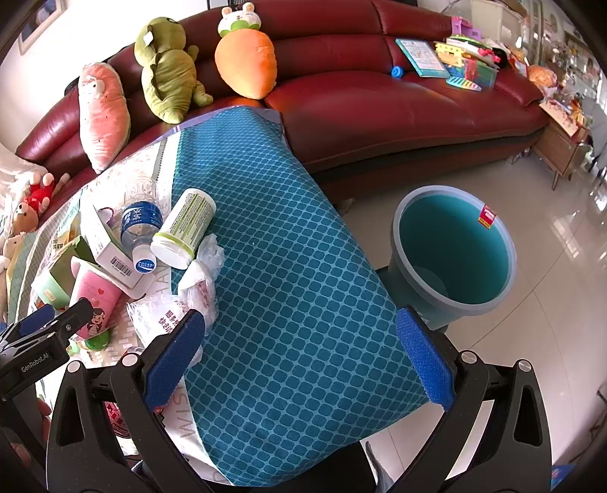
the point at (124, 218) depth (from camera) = 23.6 cm
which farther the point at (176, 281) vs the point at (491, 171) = The point at (491, 171)
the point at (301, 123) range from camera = 57.8 cm
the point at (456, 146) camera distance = 70.6 cm
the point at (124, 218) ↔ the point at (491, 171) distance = 156.9 cm
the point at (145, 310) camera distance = 17.5 cm
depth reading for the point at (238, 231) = 27.5 cm
